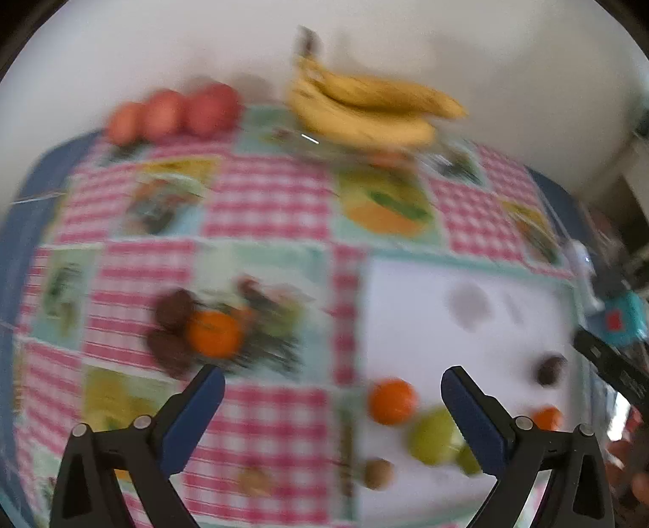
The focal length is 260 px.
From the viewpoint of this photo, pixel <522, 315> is 22.6 cm away.
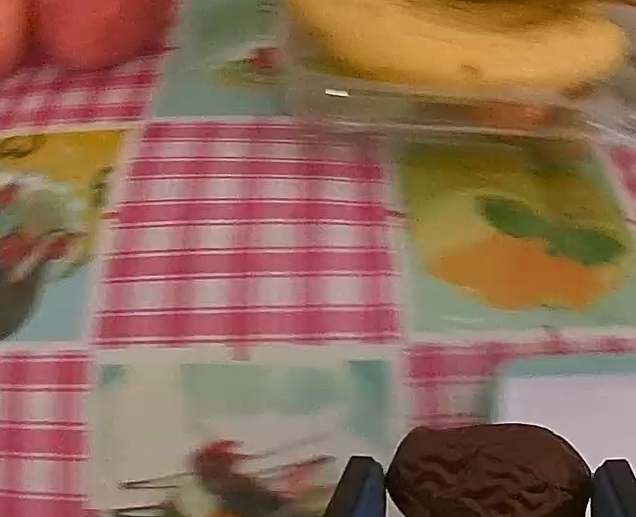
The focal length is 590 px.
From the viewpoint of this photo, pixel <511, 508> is 10.2 cm away.
